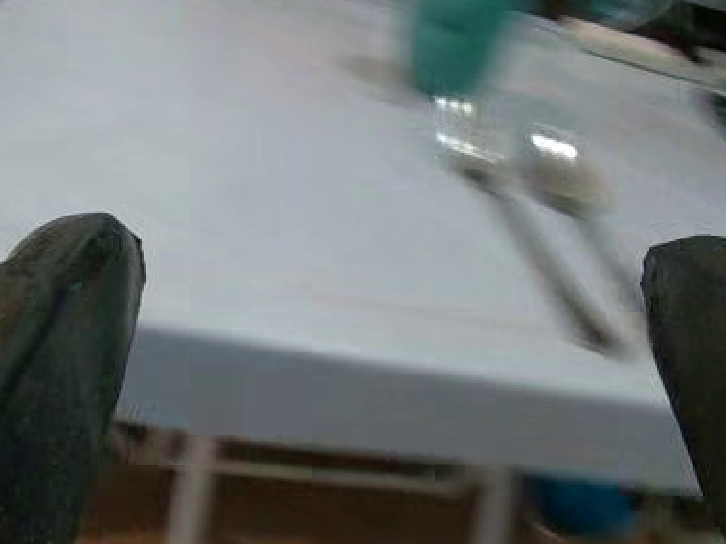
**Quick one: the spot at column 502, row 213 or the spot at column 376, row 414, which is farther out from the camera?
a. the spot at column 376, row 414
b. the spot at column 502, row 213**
b. the spot at column 502, row 213

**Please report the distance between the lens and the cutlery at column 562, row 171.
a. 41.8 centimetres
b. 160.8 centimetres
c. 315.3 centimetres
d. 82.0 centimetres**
a. 41.8 centimetres

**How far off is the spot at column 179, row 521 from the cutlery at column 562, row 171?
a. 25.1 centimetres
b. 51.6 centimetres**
b. 51.6 centimetres

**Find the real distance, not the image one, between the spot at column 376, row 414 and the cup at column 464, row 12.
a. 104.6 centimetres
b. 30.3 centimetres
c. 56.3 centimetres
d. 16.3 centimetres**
b. 30.3 centimetres

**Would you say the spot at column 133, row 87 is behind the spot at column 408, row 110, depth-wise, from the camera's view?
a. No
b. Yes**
a. No

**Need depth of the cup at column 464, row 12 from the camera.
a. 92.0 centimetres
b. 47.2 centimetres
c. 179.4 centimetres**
b. 47.2 centimetres

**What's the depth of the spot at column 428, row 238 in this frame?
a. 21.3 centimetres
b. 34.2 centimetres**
b. 34.2 centimetres

